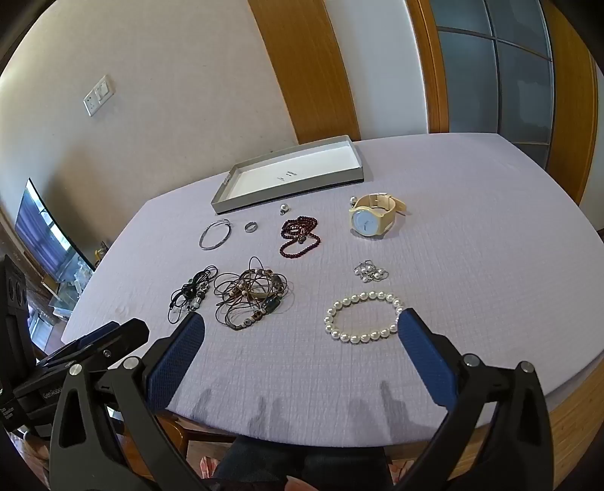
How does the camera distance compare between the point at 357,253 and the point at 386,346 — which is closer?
the point at 386,346

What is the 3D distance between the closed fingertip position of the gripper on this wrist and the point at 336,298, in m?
0.119

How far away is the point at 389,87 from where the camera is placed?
0.447 metres

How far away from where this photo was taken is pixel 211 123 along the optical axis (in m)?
0.552

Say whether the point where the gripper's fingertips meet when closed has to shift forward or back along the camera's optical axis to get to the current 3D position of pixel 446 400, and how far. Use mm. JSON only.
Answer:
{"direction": "back", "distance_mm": 75}

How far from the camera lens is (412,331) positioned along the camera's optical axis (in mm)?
91

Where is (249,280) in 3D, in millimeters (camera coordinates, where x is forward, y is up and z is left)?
(293, -44, 68)

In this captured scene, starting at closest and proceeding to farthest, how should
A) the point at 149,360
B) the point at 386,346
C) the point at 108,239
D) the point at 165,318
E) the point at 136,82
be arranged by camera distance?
the point at 149,360 → the point at 386,346 → the point at 165,318 → the point at 136,82 → the point at 108,239

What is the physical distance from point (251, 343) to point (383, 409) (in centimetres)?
14.7

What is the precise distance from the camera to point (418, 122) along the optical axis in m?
0.498

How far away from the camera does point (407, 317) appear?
0.097m

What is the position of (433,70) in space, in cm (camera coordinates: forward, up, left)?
(37.8, 43.1, -32.3)

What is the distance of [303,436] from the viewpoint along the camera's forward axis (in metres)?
0.145

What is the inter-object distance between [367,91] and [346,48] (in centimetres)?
12.3

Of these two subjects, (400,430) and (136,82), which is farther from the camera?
(136,82)

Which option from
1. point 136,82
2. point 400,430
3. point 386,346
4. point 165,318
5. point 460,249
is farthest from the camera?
point 136,82

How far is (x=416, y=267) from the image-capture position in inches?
9.36

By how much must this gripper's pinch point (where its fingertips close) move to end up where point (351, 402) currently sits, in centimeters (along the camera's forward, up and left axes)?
(2.9, -9.2, -3.9)

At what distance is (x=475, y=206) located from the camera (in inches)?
10.72

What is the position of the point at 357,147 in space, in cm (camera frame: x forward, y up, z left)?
(50.6, 23.6, -13.0)

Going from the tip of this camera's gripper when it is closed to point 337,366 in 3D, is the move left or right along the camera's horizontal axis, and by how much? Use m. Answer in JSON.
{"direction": "right", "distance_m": 0.030}

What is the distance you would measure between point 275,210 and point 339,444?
35.5 cm

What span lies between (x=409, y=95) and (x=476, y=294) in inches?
20.16

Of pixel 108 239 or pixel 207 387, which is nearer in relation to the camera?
pixel 207 387

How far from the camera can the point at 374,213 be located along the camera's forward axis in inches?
10.52

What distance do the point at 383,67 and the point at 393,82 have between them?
1.83 inches

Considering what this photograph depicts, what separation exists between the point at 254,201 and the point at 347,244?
21.4 cm
